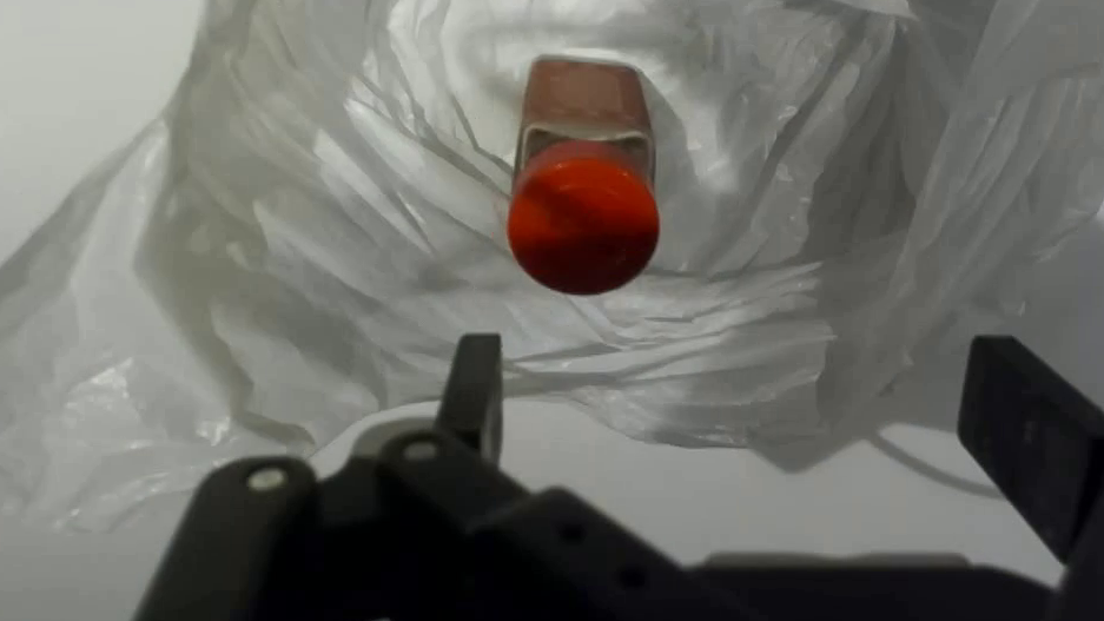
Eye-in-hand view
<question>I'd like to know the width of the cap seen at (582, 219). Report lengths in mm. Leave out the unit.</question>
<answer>42</answer>
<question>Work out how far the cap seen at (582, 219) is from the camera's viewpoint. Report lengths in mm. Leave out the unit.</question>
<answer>241</answer>
